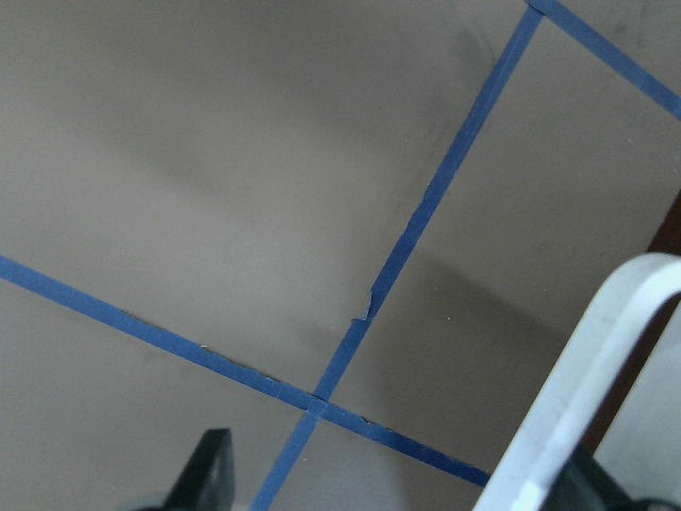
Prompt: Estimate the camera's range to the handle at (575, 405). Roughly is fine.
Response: Roughly 0.14m from the viewpoint.

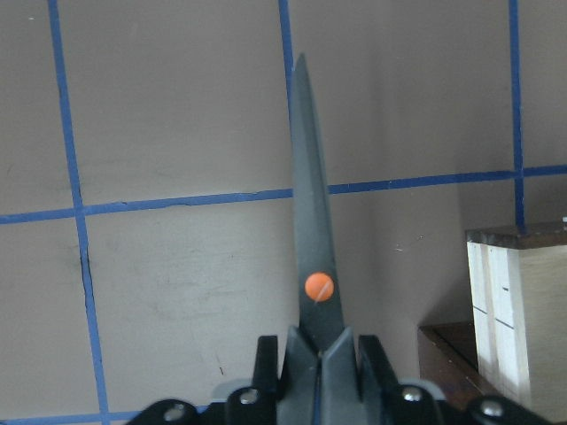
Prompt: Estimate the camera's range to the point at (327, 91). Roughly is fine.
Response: Roughly 0.44m from the viewpoint.

